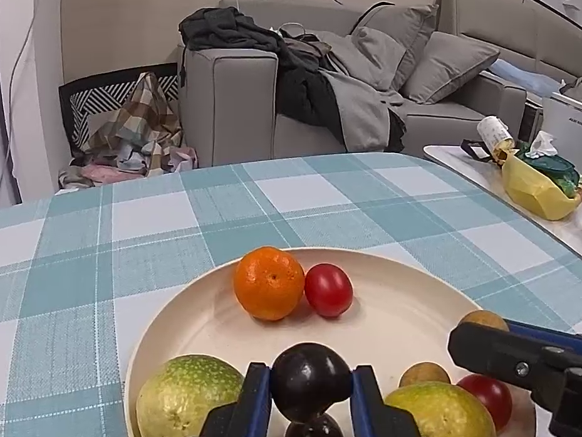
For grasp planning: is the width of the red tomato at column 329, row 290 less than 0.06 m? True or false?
true
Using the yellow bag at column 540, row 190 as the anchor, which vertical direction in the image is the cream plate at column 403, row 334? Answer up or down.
down
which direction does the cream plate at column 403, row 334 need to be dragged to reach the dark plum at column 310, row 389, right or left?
left
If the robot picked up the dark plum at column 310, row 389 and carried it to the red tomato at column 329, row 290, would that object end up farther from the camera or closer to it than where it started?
farther
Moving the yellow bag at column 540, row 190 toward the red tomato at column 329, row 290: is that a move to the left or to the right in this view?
left
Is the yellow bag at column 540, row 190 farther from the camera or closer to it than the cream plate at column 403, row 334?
farther
